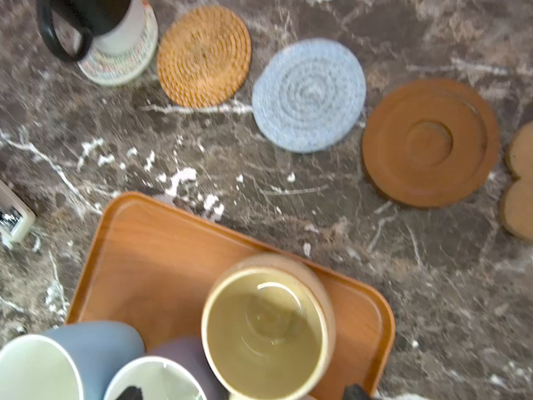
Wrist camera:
What's the actual width across the light blue coaster at 308,98? 10.4 centimeters
In terms of distance to the camera, which is greater: the black cup or the tan rattan coaster at 205,49? the tan rattan coaster
